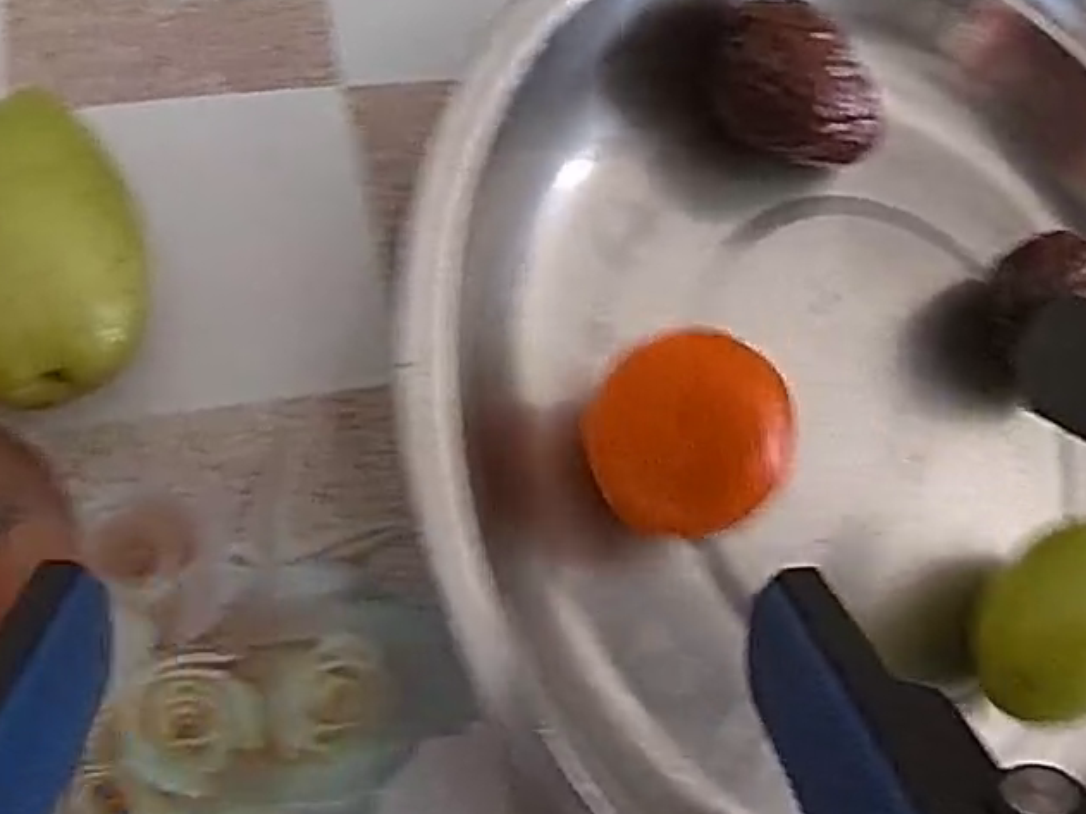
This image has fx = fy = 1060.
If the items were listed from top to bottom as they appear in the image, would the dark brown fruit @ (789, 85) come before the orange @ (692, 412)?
yes

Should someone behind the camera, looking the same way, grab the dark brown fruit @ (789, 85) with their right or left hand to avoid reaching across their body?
right

